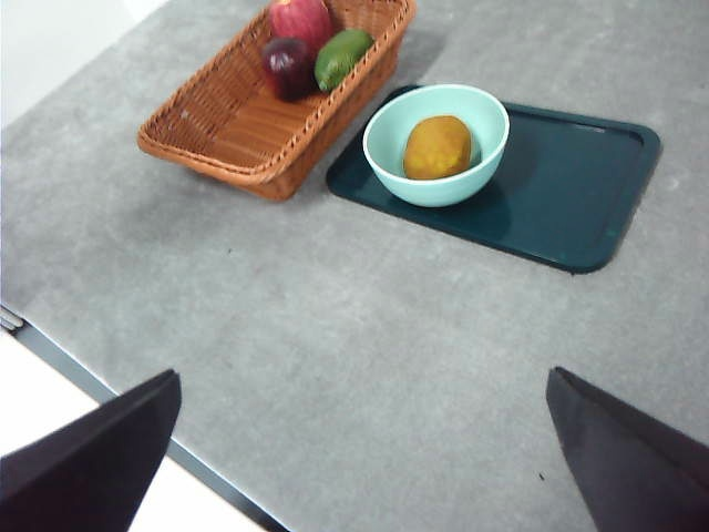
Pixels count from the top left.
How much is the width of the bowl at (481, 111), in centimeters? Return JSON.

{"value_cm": 12}

